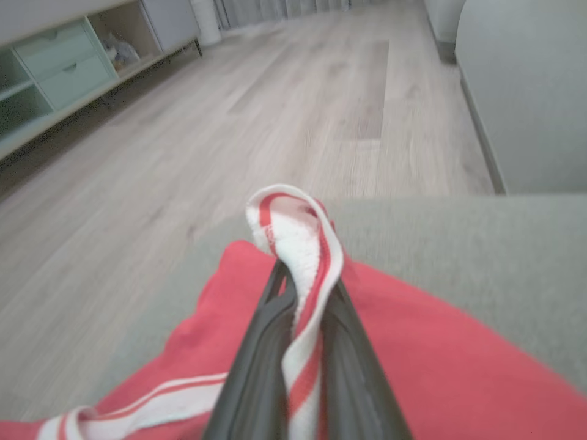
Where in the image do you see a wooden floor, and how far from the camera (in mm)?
(279, 123), 1261 mm

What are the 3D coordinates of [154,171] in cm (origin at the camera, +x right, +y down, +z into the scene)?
(-53.3, -18.6, 116.8)

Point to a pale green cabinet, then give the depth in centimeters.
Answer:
(4,86), 136.3 centimeters

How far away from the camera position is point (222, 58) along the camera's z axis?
225.5 cm

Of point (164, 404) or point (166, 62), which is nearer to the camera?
point (164, 404)

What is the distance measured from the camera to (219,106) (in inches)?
60.34

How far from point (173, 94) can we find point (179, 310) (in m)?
1.96

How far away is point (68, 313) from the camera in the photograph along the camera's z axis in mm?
722

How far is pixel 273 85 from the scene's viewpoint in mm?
1611

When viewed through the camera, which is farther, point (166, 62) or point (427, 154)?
point (166, 62)

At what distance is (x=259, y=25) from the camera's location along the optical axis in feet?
9.83

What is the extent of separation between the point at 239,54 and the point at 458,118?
1.81 m

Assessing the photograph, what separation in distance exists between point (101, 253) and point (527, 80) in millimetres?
1076

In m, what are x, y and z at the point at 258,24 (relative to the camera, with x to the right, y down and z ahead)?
(-0.348, -1.981, 3.079)

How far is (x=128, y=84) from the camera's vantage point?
7.468 feet

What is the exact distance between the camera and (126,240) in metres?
0.89

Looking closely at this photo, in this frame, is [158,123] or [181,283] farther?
[158,123]

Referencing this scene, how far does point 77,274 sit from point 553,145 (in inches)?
42.34

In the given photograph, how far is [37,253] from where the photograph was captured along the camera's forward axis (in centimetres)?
93.0
